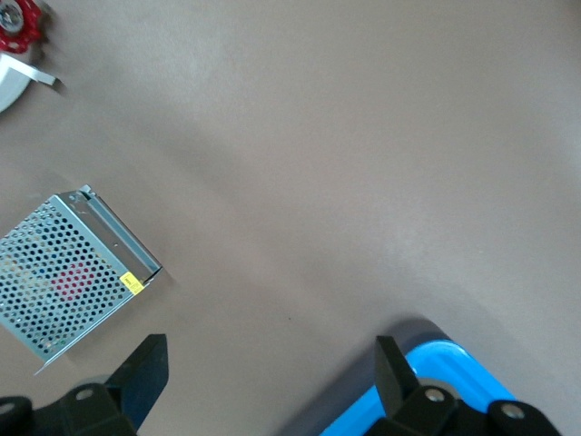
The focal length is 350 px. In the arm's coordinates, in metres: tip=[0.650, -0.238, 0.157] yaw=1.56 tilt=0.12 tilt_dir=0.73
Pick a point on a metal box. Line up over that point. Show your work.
Metal box: pixel (73, 263)
Where the gripper would land: (267, 258)
Gap right in the picture ≈ -0.155 m
Gap up in the picture ≈ 0.011 m
Picture right, in the arm's axes = (cos(yaw), sin(yaw)) = (cos(1.56), sin(1.56)) = (0.011, 1.000)
Picture up, in the arm's axes = (-sin(yaw), cos(yaw)) = (-1.000, 0.011)
Move = gap right × picture right + gap up × picture up = -0.155 × (0.011, 1.000) + 0.011 × (-1.000, 0.011) = (-0.013, -0.155) m
Goal = tip + move = (0.650, -0.238) + (-0.013, -0.155) = (0.637, -0.393) m
Distance to move = √((-0.013)² + (-0.155)²) = 0.156 m
Lined up to begin with (within 0.02 m)? 0.156 ≥ 0.02, so no
